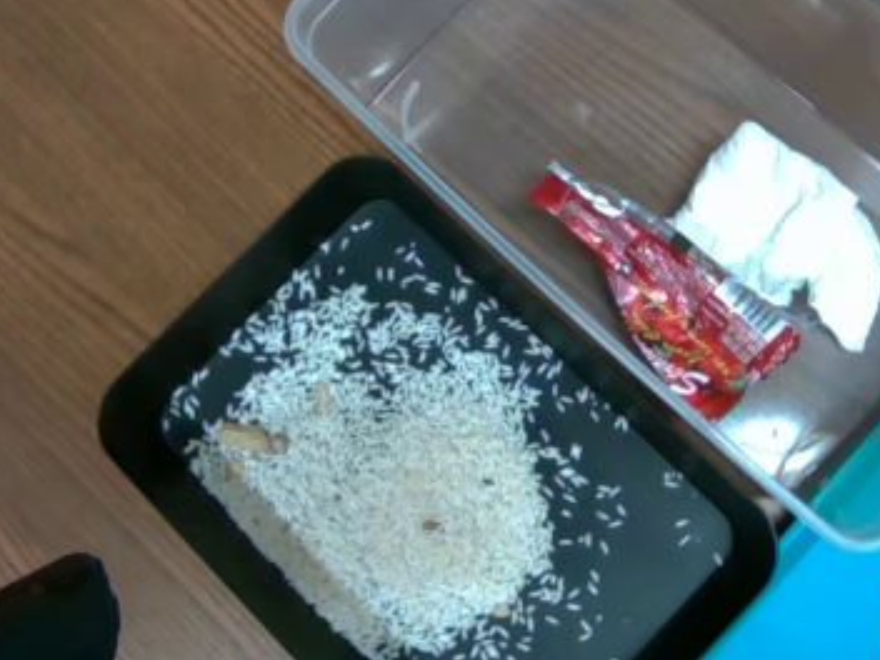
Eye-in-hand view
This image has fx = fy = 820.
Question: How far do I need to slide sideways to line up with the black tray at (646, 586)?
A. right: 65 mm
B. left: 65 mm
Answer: A. right: 65 mm

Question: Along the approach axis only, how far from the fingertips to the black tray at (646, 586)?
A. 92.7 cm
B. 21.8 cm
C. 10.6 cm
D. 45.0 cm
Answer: B. 21.8 cm

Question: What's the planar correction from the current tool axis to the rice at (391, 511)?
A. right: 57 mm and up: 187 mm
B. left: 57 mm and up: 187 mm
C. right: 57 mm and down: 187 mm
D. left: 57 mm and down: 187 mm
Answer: D. left: 57 mm and down: 187 mm

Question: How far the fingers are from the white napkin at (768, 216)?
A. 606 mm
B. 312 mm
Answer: B. 312 mm

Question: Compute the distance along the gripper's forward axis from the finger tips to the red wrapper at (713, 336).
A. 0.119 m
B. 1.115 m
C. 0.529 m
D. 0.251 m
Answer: D. 0.251 m

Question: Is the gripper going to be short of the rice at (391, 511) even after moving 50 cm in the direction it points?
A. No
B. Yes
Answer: A. No

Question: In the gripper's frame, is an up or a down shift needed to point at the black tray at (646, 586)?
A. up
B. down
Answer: B. down

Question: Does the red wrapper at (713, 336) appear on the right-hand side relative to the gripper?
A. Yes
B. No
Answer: A. Yes

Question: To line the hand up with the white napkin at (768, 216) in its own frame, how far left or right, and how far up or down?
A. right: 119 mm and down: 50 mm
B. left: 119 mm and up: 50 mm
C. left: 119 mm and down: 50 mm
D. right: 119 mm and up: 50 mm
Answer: A. right: 119 mm and down: 50 mm

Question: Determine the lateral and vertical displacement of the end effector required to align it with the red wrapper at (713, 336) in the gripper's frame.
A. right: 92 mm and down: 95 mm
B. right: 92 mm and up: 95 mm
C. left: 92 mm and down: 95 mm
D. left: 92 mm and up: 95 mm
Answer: A. right: 92 mm and down: 95 mm

